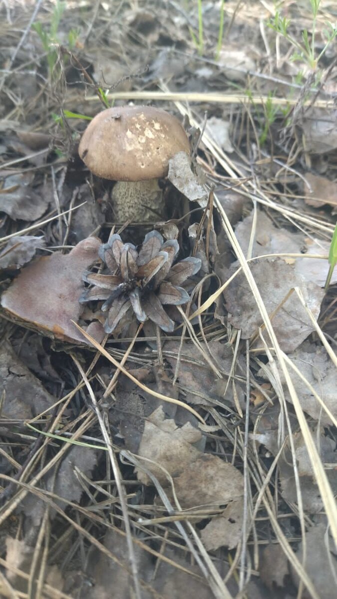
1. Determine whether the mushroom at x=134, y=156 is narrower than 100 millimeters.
Yes.
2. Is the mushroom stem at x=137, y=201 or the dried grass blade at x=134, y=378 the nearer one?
dried grass blade
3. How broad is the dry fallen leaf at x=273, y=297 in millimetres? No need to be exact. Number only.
40
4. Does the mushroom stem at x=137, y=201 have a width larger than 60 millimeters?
No.
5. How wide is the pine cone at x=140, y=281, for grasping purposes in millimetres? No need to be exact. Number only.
53
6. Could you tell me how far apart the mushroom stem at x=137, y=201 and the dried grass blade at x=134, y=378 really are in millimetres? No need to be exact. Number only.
91
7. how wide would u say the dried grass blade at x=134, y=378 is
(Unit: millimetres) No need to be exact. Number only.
2
